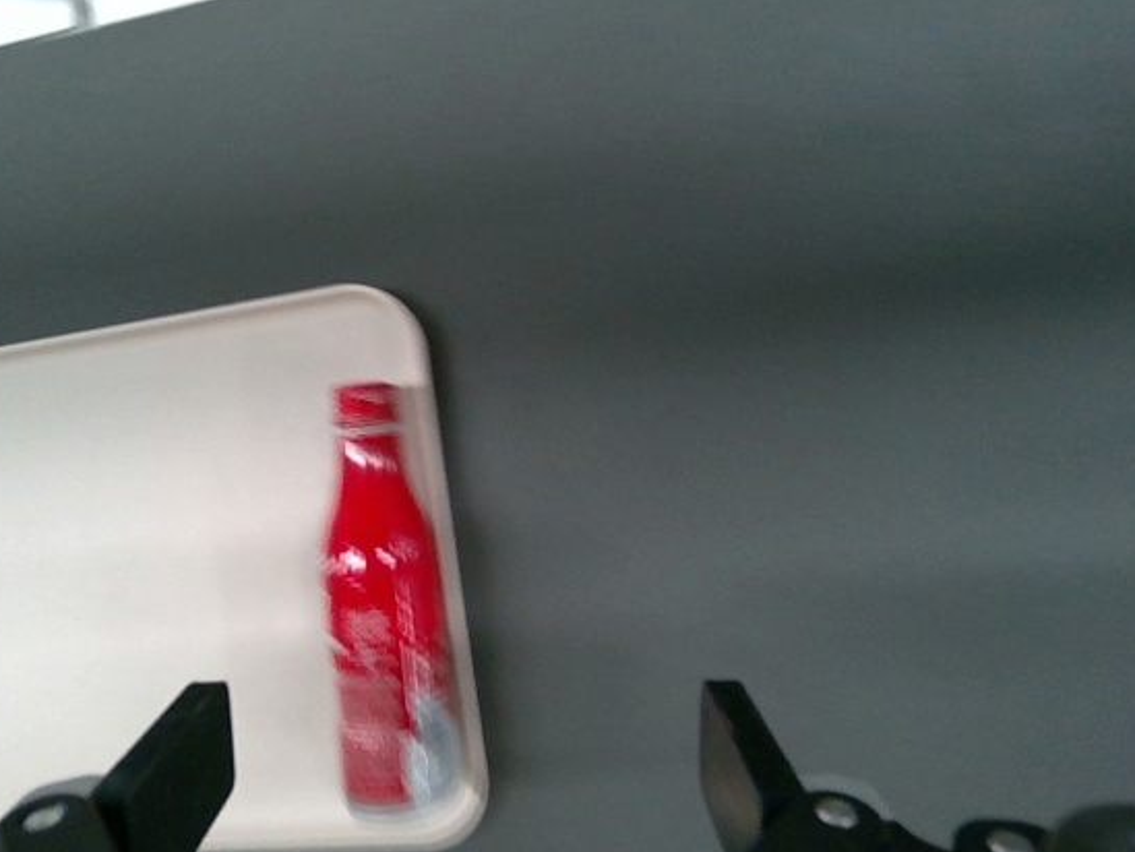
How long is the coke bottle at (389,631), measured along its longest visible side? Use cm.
About 19.1 centimetres.
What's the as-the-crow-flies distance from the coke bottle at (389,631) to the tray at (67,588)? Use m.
About 0.194 metres.
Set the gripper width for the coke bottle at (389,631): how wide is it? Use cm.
About 5.1 centimetres.
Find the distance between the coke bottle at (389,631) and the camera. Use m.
About 0.346 metres.
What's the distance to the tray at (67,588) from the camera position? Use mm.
About 417 millimetres.
